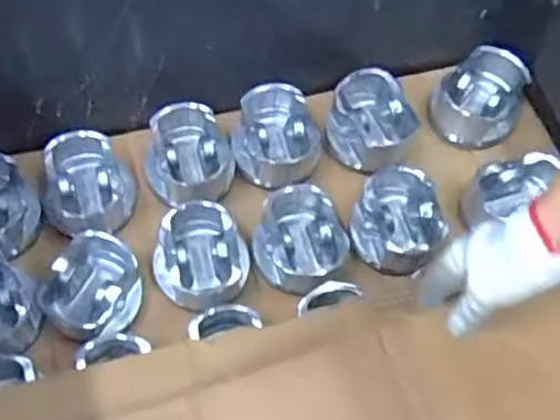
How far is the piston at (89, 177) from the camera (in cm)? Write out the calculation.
Endpoints: (83, 130), (83, 231)
Physical size: about 10.1 cm
Apparent size = 231 - 130 = 101 px
Focal length: about 650 px
Distance from the camera = focal length * physical size / apparent size = 650 * 10.1 / 101 = 65.0 cm
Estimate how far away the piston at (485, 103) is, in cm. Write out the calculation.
Endpoints: (481, 45), (480, 149)
Physical size: about 11.3 cm
Apparent size = sqrt((481 - 480)^2 + (149 - 45)^2) = 104 px
Distance from the camera = focal length * physical size / apparent size = 650 * 11.3 / 104 = 70.6 cm
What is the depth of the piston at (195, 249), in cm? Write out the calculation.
Endpoints: (200, 200), (200, 312)
Physical size: about 10.9 cm
Apparent size = 312 - 200 = 112 px
Distance from the camera = focal length * physical size / apparent size = 650 * 10.9 / 112 = 63.3 cm
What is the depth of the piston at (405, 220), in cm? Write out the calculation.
Endpoints: (399, 164), (399, 276)
Physical size: about 11.2 cm
Apparent size = 276 - 164 = 112 px
Distance from the camera = focal length * physical size / apparent size = 650 * 11.2 / 112 = 65.0 cm
